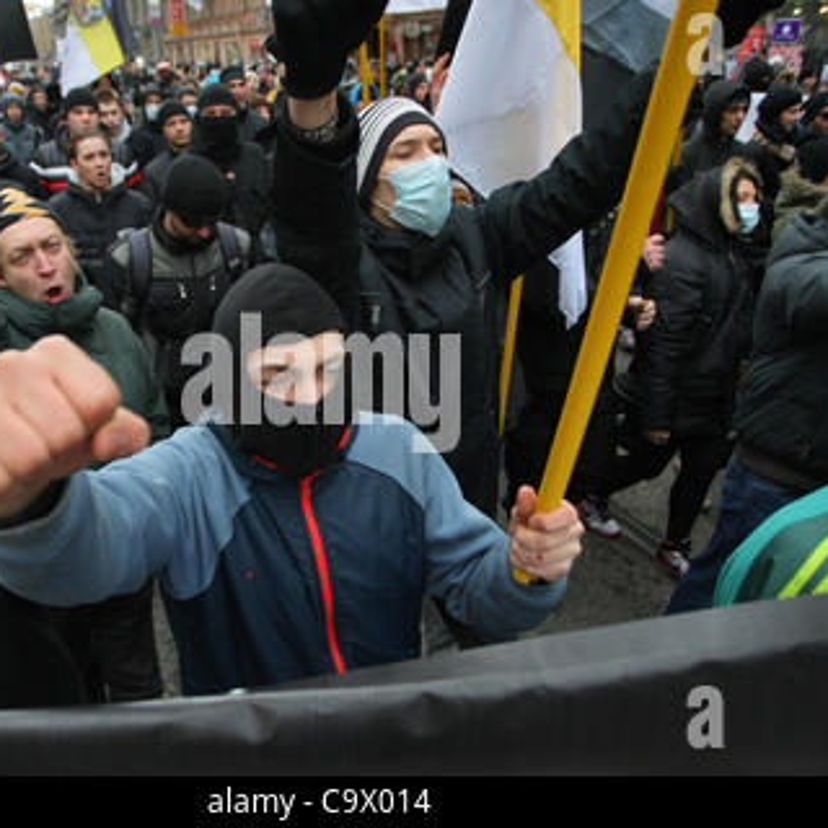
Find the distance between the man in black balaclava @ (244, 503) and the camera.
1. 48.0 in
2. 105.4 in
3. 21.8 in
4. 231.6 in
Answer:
1
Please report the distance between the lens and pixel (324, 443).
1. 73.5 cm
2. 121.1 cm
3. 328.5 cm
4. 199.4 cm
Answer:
2
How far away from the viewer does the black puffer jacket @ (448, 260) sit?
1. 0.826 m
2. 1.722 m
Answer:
2
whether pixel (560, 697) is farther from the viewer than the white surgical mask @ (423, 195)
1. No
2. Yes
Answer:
1
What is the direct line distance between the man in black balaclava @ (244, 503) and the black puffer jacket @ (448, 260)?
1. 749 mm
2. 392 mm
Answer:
1
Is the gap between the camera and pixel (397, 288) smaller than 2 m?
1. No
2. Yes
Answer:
2
